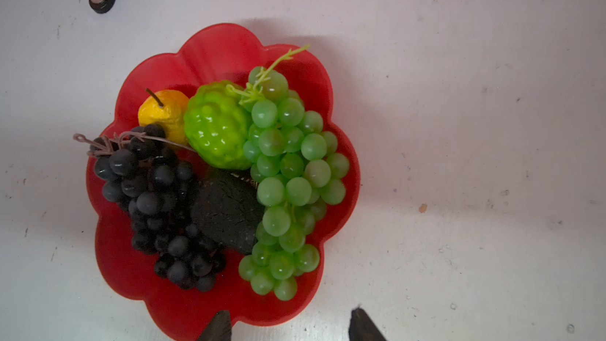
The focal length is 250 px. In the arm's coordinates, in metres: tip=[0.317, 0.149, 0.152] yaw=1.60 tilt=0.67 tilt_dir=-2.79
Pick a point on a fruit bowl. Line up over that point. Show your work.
Fruit bowl: pixel (222, 51)
Going straight down, the gripper lands at: (317, 277)
Error right in the image ≈ -0.089 m
Error up in the image ≈ 0.189 m
Image right, in the arm's axes = (cos(yaw), sin(yaw)) = (cos(1.60), sin(1.60)) = (-0.029, 1.000)
Image up, in the arm's axes = (-sin(yaw), cos(yaw)) = (-1.000, -0.029)
Move = error right · image right + error up · image up = -0.089 · (-0.029, 1.000) + 0.189 · (-1.000, -0.029) = (-0.186, -0.094) m
Goal = tip + move = (0.317, 0.149) + (-0.186, -0.094) = (0.131, 0.055) m
Length of the move = √((-0.186)² + (-0.094)²) = 0.208 m
Lined up to begin with (within 0.02 m)? 0.208 ≥ 0.02, so no
